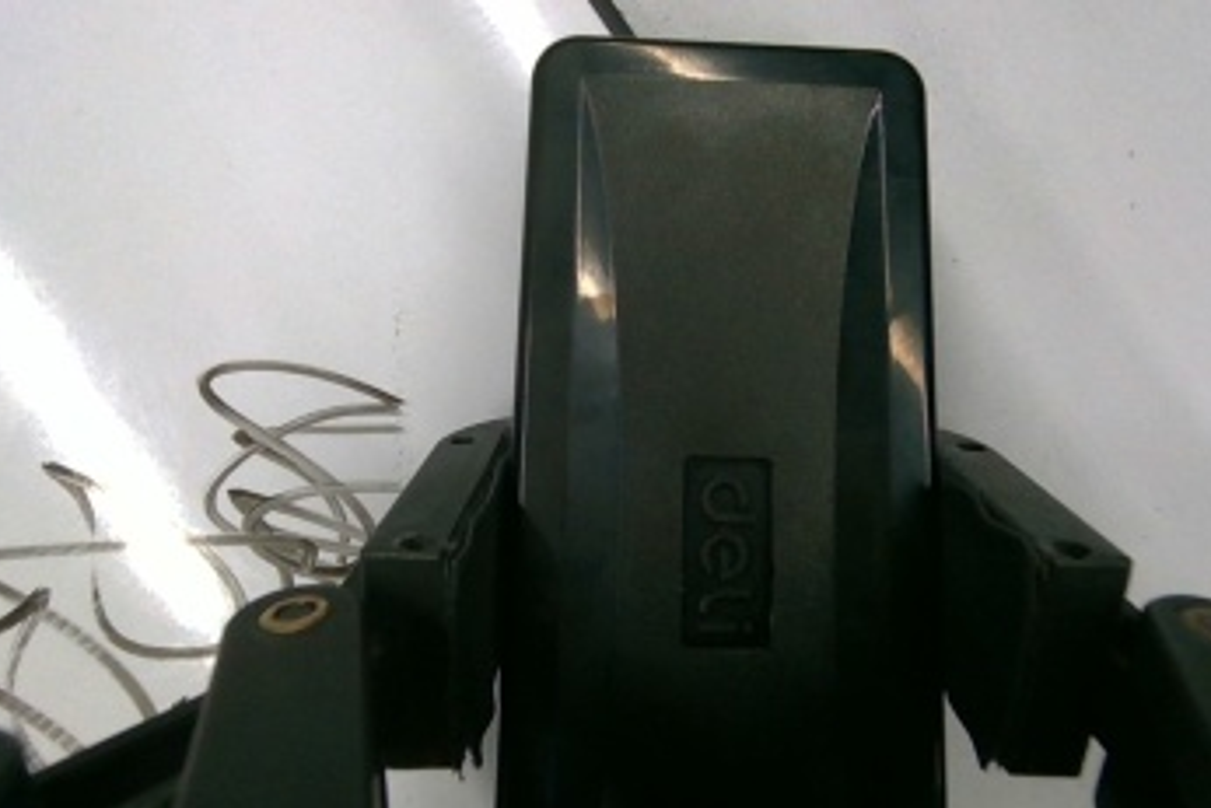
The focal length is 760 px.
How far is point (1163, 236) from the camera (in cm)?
13.7
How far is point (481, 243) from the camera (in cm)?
11.8
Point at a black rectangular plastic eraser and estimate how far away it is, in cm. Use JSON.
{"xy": [719, 655], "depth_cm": 7.3}
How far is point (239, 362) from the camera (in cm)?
11.1
